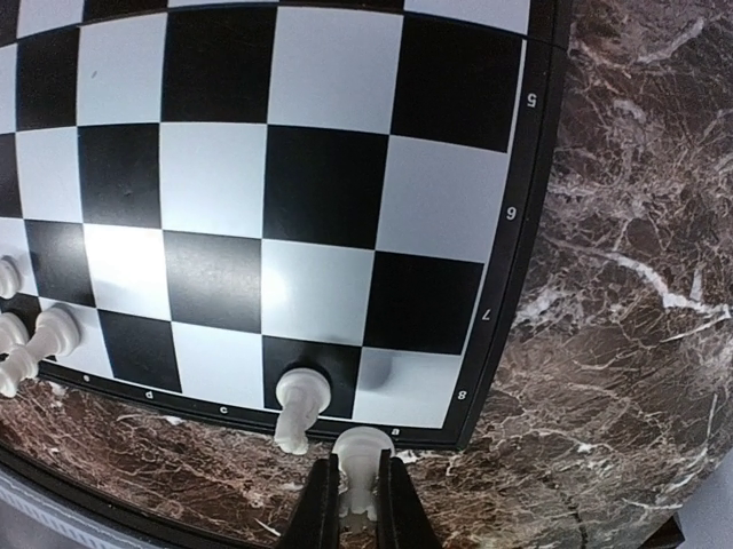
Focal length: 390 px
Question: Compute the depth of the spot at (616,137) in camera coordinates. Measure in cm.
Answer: Maybe 10.5 centimeters.

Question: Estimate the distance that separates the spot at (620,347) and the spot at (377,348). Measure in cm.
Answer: My estimate is 10.5 centimeters.

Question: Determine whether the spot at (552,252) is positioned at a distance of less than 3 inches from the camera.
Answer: nope

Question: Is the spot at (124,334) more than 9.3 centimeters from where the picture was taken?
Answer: yep

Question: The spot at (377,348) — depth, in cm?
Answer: I'd estimate 12.0 centimeters.

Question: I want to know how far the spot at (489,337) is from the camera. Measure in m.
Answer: 0.118 meters.

